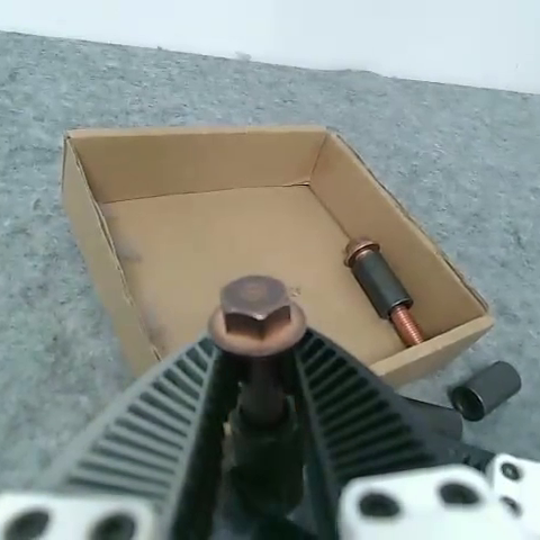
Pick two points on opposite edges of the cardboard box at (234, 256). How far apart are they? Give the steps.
True size ~ 17.4 cm
Edge pixels: (84, 256), (444, 256)
Size in the image = 444 - 84 = 360 px
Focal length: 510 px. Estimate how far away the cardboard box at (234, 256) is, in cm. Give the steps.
Depth = focal length * true size / size in the image = 510 * 17.4 / 360 = 24.6 cm
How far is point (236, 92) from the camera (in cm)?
39.5
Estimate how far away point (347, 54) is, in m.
0.47
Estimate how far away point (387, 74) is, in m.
0.51
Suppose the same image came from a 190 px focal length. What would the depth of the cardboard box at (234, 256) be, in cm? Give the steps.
Depth = focal length * true size / size in the image = 190 * 17.4 / 360 = 9.2 cm
